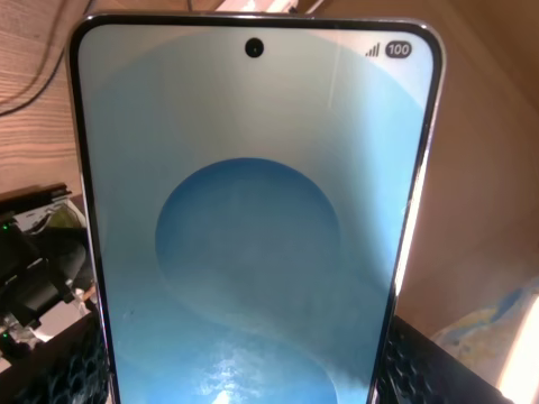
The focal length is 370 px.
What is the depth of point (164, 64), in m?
0.071
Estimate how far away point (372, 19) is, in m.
0.068
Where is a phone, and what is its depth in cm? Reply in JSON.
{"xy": [255, 116], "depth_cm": 7.4}
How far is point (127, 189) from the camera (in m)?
0.081
